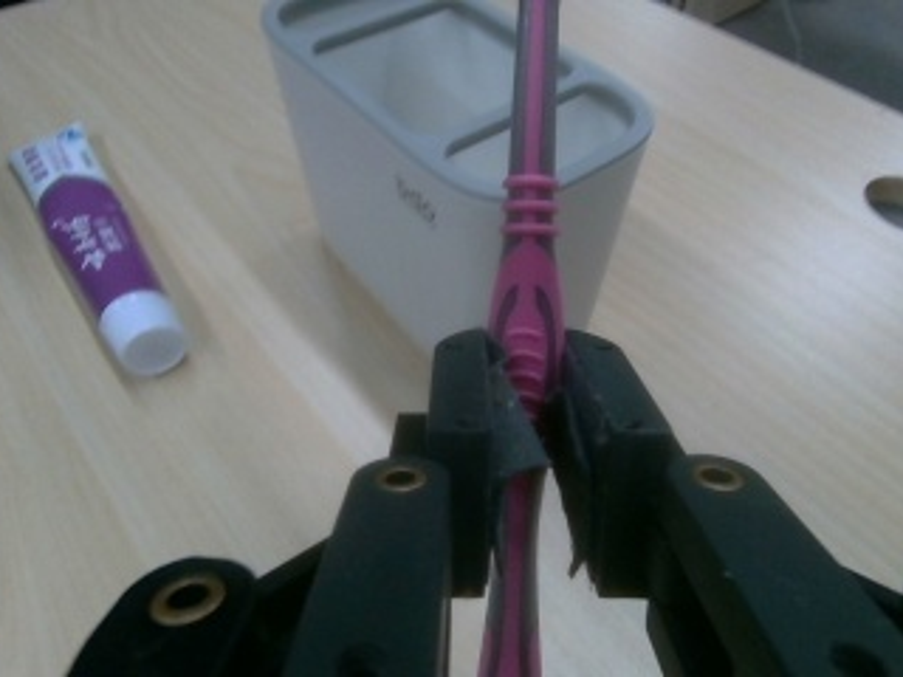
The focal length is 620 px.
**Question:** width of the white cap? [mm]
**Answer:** Just about 27 millimeters.

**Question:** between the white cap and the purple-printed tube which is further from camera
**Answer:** The farther one is the purple-printed tube.

